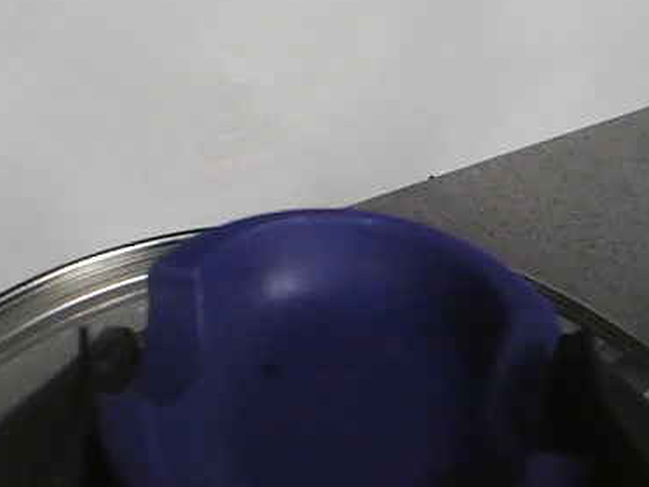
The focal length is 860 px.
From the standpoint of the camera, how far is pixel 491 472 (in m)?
0.106

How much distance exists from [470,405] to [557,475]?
1.9 centimetres

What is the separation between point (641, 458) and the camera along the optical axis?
9.2 cm

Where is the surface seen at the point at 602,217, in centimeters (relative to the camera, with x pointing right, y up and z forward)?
(16.8, 1.6, 51.9)

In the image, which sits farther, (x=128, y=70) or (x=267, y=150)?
(x=267, y=150)

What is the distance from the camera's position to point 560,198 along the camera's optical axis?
53.1 cm

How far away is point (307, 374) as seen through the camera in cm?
11.8

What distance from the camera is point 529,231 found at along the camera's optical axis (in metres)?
0.505

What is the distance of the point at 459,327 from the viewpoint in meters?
0.120

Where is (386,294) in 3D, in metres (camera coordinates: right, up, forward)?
(0.009, -0.007, 0.126)

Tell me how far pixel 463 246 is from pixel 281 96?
0.334 meters

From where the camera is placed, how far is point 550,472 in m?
0.097

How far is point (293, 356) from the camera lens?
119 millimetres

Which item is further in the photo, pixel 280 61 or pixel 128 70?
pixel 280 61

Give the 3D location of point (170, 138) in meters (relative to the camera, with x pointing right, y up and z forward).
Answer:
(-0.076, 0.052, 0.424)

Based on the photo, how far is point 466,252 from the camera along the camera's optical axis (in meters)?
0.123

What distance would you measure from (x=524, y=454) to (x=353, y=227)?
4.1 centimetres

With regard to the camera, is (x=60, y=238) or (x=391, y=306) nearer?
(x=391, y=306)

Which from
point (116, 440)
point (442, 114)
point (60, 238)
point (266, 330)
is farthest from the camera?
point (442, 114)

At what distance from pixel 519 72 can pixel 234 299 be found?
45.3 cm

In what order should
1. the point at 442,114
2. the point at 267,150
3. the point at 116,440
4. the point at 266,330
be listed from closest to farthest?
the point at 116,440
the point at 266,330
the point at 267,150
the point at 442,114

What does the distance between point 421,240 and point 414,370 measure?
0.019 metres

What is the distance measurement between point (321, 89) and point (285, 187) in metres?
0.061
